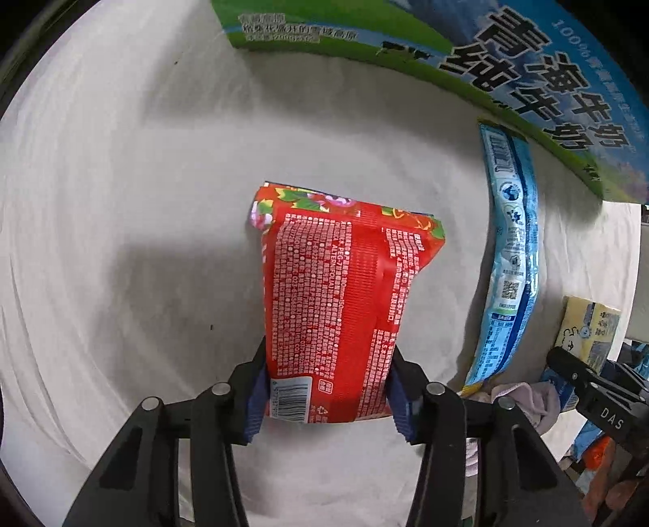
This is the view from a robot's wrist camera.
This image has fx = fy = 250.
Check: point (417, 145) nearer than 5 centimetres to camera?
no

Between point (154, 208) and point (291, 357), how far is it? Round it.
Best guess: 10 centimetres.

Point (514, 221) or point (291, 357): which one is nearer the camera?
That's point (291, 357).

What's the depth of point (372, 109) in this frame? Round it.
Point (372, 109) sits about 11 centimetres away.

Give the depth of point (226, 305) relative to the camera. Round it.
Looks like 12 centimetres.

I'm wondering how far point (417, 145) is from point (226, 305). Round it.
Around 13 centimetres, point to point.

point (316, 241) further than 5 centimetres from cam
yes

